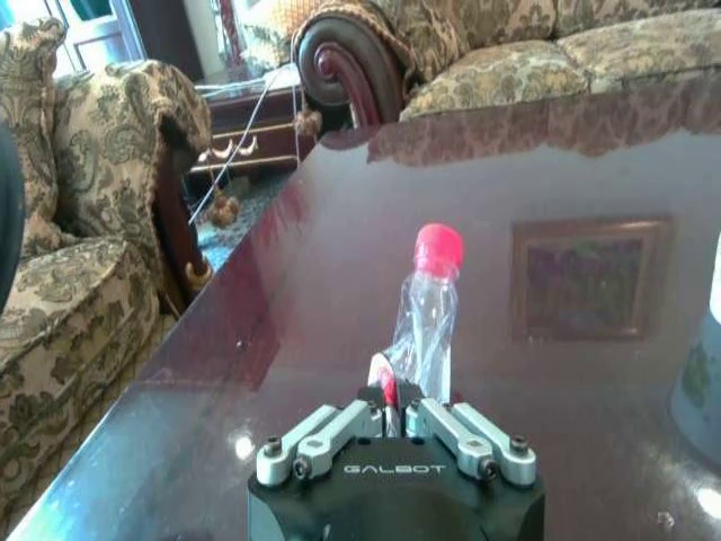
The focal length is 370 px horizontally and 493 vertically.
line length the surface at <178, 468> to the bottle at <428, 317> - 18.9 cm
nearer item, the surface at <345, 124> vs the bottle at <428, 317> - the bottle at <428, 317>
estimated depth of the surface at <92, 228> - 80.6 cm
depth of the surface at <65, 191> - 79.6 cm
the surface at <47, 206> range from camera - 75.1 cm
more distant of the surface at <144, 34> / the surface at <318, 458> - the surface at <144, 34>
estimated depth of the surface at <178, 468> - 25.1 cm
